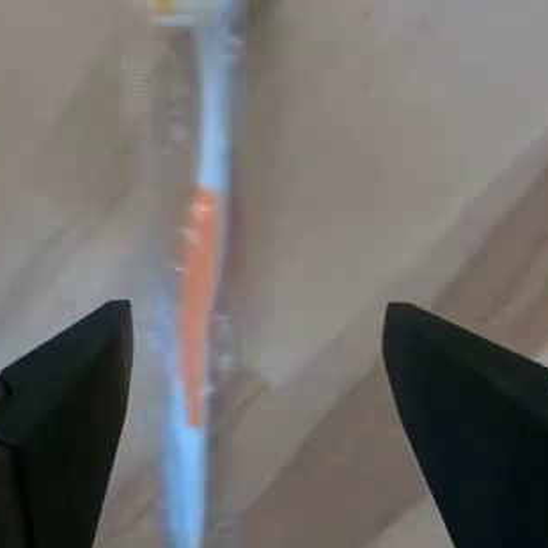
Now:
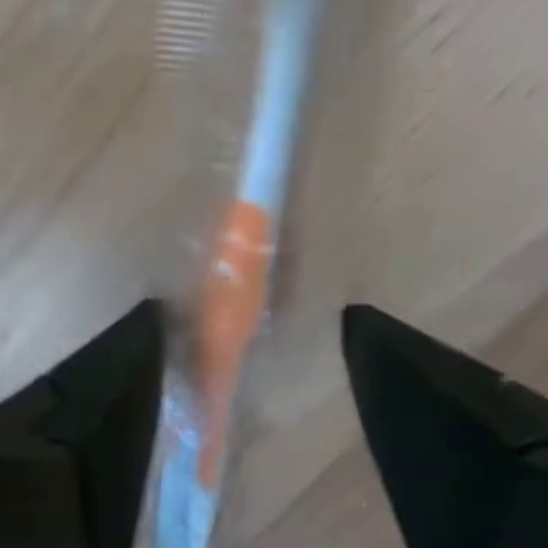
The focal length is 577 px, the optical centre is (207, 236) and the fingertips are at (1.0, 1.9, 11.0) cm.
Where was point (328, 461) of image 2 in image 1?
[320, 417]
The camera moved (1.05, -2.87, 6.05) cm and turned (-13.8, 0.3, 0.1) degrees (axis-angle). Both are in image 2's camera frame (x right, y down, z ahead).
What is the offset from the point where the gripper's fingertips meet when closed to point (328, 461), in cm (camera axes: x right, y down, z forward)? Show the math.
Same point in image 1: (320, 417)
Lens distortion: small
With the camera's turn undone = (320, 417) rotated by (13.8, -0.3, -0.1) degrees = (312, 272)
Shift in y = 272 - 461 = -189 px
Pixels from centre = 272 - 236 = 36 px
Depth = (focal length · move down - pixels from centre · move ahead) / shift = (577 · (-2.87) - 36 · 6.05) / (-189) = (-1655.99 - 217.8) / (-189) = -1873.79 / (-189) = 9.9 cm
Right of the camera = (x - centre x) · depth / focal length = (328 - 207) · 9.9 / 577 = 2.1 cm
Down from the camera = (y - centre y) · depth / focal length = (461 - 236) · 9.9 / 577 = 3.9 cm
From the fingertips = (right, down, depth) - fingertips = (2.1, 3.9, 9.9) - (1.0, 1.9, 11.0) = (1.1, 2.0, -1.1) cm
Would the fingertips close on that exact spot? maybe
